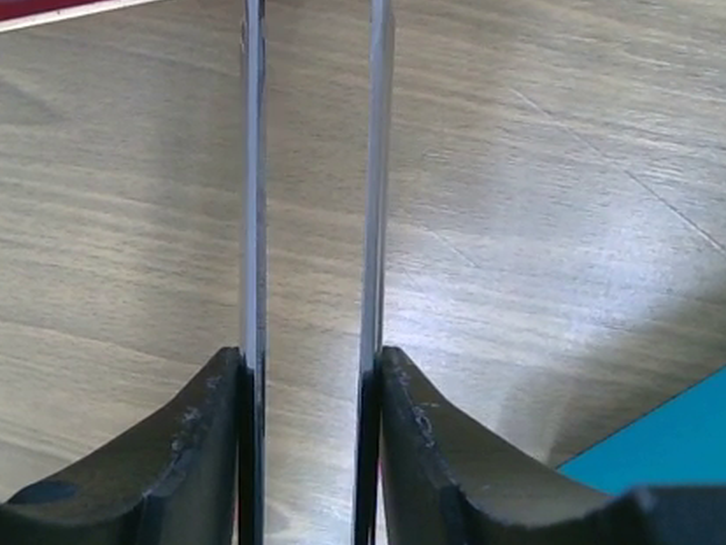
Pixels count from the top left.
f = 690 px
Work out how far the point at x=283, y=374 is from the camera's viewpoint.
Approx. 24.4 centimeters
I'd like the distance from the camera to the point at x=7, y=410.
Approx. 25.8 centimeters
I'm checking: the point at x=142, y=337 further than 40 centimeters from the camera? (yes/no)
No
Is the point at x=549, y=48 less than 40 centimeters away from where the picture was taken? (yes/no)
Yes
